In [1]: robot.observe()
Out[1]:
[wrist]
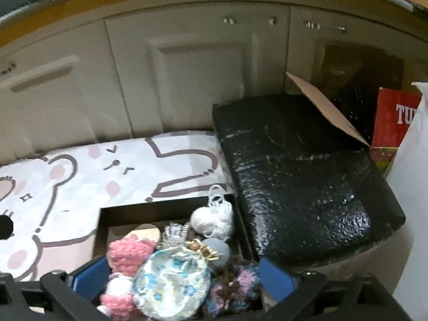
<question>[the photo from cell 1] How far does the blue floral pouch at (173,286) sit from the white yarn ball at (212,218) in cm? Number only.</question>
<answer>11.0</answer>
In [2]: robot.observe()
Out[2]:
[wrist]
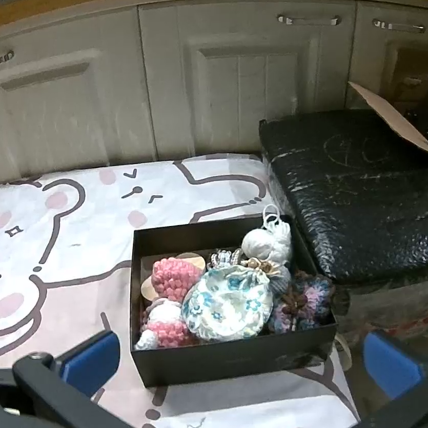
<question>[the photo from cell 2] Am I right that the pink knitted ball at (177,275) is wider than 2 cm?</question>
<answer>Yes.</answer>
